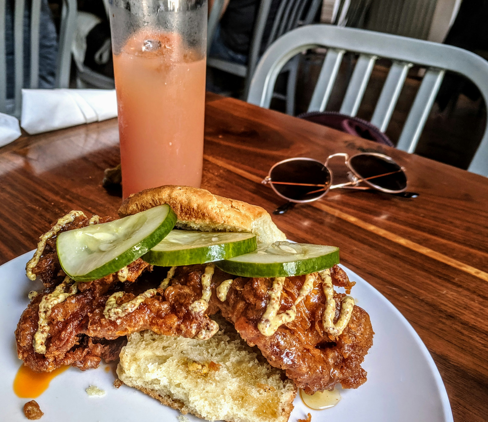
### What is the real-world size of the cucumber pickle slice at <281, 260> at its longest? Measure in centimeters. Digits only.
6.5

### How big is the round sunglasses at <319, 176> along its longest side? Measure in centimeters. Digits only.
12.4

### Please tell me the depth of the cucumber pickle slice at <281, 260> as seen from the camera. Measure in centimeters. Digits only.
28.5

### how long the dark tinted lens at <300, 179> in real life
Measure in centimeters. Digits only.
5.1

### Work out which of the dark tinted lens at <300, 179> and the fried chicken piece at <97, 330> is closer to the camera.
fried chicken piece

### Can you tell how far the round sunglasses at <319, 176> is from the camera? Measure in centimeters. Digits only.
46.4

